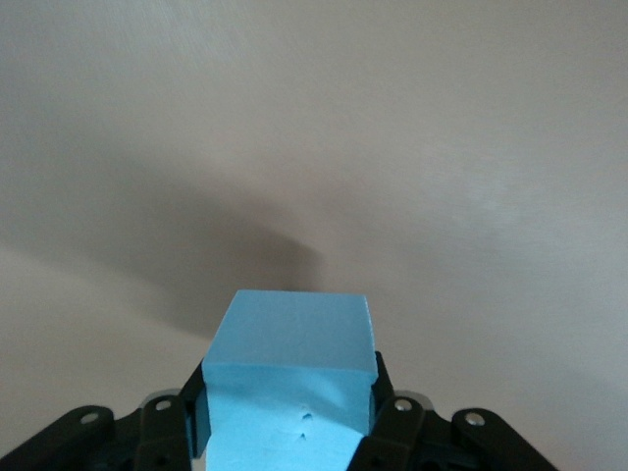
distance from camera to the cube at column 288, row 342? (in centimeters) Use a full sentence. The depth of the cube at column 288, row 342 is 13.6 cm.
Find the distance between the surface at column 269, row 191 and the camera. (in centimeters) Use a full sentence. From where the picture was taken, the surface at column 269, row 191 is about 20.3 cm away.
Report the depth value at the surface at column 446, row 253. (in centimeters) Use a full sentence. The surface at column 446, row 253 is at a depth of 21.9 cm.
how far away is the surface at column 403, row 377 from the camera in this shot
(in centimeters) Use a full sentence. Measured from the camera, the surface at column 403, row 377 is 24.4 cm away.
